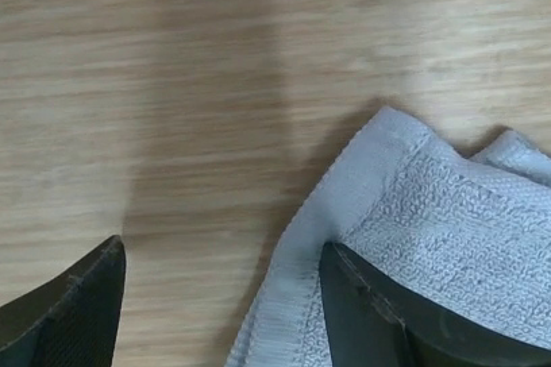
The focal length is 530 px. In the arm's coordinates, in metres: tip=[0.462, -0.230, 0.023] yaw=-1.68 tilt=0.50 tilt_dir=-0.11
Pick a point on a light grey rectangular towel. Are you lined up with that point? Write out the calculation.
Light grey rectangular towel: at (503, 235)
Going straight down, the gripper lands at: (227, 244)
Gap right in the image ≈ 0.076 m
Gap up in the image ≈ 0.007 m
Image right, in the arm's axes = (cos(yaw), sin(yaw)) = (cos(-1.68), sin(-1.68)) = (-0.109, -0.994)
Image up, in the arm's axes = (-sin(yaw), cos(yaw)) = (0.994, -0.109)
Move = gap right * image right + gap up * image up = 0.076 * (-0.109, -0.994) + 0.007 * (0.994, -0.109) = (-0.001, -0.076) m
Goal = tip + move = (0.462, -0.230) + (-0.001, -0.076) = (0.461, -0.306) m
Distance to move = sqrt((-0.001)^2 + (-0.076)^2) = 0.076 m
Lined up (within 0.02 m)? 0.076 >= 0.02, so no
